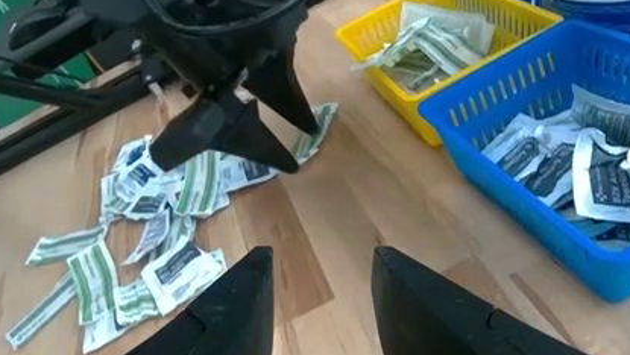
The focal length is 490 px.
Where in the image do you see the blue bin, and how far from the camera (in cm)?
(615, 158), 24.4 cm

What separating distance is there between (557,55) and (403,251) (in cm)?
15.7

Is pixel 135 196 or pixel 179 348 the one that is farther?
pixel 135 196

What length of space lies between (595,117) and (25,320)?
433 millimetres

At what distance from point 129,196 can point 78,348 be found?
0.16 m

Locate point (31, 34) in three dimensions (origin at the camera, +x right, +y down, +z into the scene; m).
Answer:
(-0.539, -0.272, 0.889)

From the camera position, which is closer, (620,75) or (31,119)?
(620,75)

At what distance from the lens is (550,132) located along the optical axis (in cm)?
29.0

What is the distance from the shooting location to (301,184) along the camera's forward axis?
1.272 ft

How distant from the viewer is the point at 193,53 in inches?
12.81

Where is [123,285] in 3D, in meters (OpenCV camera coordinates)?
(-0.149, 0.084, 0.370)

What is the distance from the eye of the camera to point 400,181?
35.0 cm

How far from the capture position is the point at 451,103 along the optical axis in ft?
1.02

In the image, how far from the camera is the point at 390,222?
0.32 metres

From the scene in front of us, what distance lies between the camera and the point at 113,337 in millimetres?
331

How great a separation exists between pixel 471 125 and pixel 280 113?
16.2 cm

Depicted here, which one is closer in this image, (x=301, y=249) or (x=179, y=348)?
(x=179, y=348)

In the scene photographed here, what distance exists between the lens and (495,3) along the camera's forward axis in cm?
37.5
